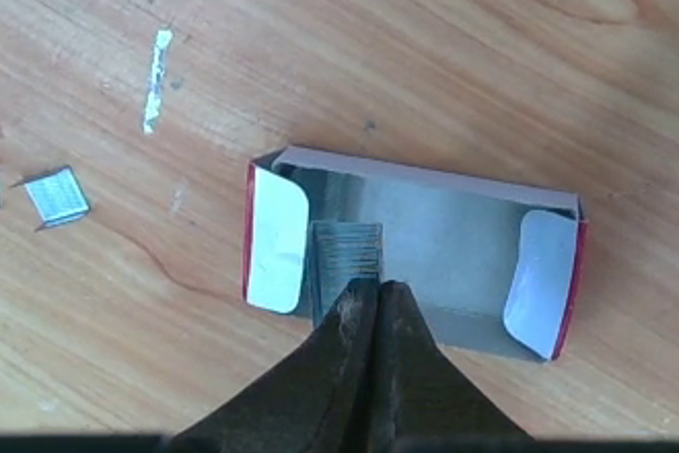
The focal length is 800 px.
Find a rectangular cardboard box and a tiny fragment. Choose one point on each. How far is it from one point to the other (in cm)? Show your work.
Rectangular cardboard box: pixel (486, 252), depth ≈ 18.5 cm
Tiny fragment: pixel (56, 194), depth ≈ 20.1 cm
Gap in the image plane ≈ 10.8 cm
Depth gap = 20.1 − 18.5 = 1.6 cm
Total distance = √(gap in the image plane² + depth gap²) = √(10.8² + 1.6²) = 10.9 cm
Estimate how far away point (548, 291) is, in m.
0.18
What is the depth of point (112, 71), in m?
0.19
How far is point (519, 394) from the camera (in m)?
0.21
